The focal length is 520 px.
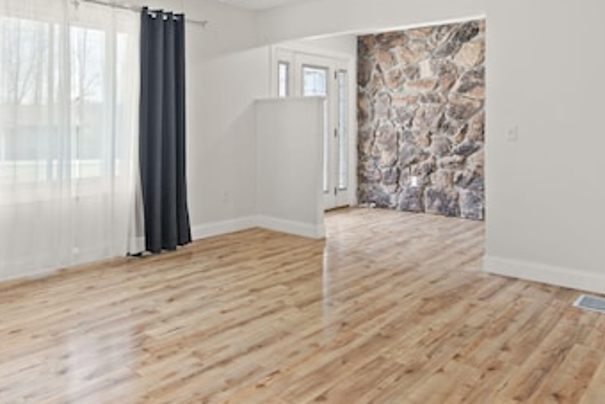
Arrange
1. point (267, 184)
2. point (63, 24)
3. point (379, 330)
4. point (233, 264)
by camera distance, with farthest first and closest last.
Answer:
point (267, 184)
point (233, 264)
point (63, 24)
point (379, 330)

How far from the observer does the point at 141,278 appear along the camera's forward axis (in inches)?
156

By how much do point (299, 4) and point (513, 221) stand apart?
302 cm

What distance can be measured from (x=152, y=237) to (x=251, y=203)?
62.0 inches

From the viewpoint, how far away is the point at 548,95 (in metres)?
4.21

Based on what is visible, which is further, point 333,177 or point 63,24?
point 333,177

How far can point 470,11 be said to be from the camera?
14.6 ft

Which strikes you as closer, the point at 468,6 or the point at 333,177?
the point at 468,6

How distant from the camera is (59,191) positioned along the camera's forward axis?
156 inches

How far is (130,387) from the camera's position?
7.84 feet

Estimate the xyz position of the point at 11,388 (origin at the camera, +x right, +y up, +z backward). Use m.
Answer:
(-1.32, -0.84, -2.30)

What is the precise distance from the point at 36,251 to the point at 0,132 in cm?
97

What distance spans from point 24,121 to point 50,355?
1873mm

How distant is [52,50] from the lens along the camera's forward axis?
3743mm

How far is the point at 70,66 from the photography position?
3.88 metres

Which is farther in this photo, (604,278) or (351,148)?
(351,148)

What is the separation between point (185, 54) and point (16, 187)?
7.03 feet

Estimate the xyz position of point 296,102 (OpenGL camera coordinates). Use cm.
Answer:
(-9, 110, -568)

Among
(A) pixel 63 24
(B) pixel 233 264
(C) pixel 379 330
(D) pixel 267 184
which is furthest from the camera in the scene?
(D) pixel 267 184

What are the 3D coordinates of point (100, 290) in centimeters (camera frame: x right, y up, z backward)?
(-145, -63, -366)

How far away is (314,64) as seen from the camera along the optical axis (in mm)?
6960

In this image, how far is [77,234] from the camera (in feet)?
13.6

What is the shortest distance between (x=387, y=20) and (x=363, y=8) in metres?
0.30
